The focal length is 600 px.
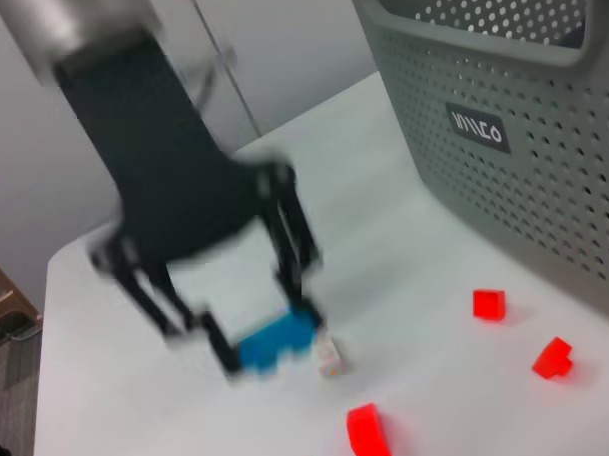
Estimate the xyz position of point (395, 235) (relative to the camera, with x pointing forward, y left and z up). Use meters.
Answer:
(0.463, -0.069, -0.006)

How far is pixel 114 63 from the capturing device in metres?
0.30

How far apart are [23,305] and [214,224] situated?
6.750 ft

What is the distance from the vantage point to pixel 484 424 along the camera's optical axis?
1.001 ft

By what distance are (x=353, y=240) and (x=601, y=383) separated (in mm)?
223

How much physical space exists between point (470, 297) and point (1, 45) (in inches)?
23.35

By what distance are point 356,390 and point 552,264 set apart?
0.13 meters

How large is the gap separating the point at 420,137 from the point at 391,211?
8.3 centimetres

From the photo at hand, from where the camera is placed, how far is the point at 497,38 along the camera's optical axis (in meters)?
0.27

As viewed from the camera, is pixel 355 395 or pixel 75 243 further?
pixel 75 243

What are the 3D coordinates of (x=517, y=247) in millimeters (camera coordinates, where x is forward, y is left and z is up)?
(367, -128, -12)

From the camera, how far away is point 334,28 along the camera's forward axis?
30.22 inches

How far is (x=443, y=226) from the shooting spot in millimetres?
447

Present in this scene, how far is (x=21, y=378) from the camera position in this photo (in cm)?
194.1

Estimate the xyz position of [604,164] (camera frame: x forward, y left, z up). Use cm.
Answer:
(25.0, -12.3, 2.6)

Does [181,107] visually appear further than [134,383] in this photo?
No

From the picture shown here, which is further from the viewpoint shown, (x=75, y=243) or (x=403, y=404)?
(x=75, y=243)

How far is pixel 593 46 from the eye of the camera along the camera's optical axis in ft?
0.70

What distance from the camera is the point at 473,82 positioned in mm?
307

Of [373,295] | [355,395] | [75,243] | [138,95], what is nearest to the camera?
[138,95]

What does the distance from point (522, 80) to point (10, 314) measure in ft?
7.18

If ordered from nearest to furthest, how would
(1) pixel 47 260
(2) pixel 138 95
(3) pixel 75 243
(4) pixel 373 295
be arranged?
(2) pixel 138 95, (4) pixel 373 295, (3) pixel 75 243, (1) pixel 47 260

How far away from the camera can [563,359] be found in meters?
0.30
